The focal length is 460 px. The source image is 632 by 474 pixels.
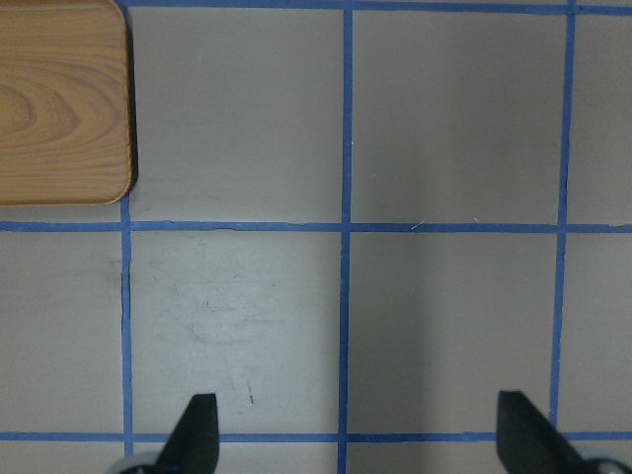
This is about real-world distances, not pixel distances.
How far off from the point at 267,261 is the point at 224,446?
21.7 cm

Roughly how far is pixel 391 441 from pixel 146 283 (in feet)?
1.08

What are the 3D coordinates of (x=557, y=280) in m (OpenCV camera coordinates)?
(0.267, 0.051, 0.514)

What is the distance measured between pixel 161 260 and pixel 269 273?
0.391 ft

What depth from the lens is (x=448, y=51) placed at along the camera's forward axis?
49.7cm

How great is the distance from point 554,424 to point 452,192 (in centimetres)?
29.3

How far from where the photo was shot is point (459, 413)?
52.1 cm

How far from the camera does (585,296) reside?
0.52m

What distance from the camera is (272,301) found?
50.9cm

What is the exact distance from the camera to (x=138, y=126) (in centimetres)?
49.5

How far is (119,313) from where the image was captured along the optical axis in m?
0.51

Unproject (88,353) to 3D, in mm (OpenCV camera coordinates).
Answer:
(-259, 131, 508)

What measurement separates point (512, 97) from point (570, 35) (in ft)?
0.30

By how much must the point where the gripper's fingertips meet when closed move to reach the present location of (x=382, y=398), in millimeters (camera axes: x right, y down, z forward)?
(59, 126, 357)

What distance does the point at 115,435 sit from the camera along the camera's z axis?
51.5 cm

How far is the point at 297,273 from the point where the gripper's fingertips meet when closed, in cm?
35.0

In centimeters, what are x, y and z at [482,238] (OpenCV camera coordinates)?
(18.1, 0.3, 51.0)

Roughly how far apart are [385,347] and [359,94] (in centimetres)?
28.2

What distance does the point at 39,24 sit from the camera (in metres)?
0.48

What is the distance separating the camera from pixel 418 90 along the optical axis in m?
0.50

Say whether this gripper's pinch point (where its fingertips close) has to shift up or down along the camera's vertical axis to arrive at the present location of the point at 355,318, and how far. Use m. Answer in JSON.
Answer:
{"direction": "down", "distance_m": 0.034}

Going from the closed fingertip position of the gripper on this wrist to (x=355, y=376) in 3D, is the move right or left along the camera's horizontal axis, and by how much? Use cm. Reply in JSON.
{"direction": "right", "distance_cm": 2.8}
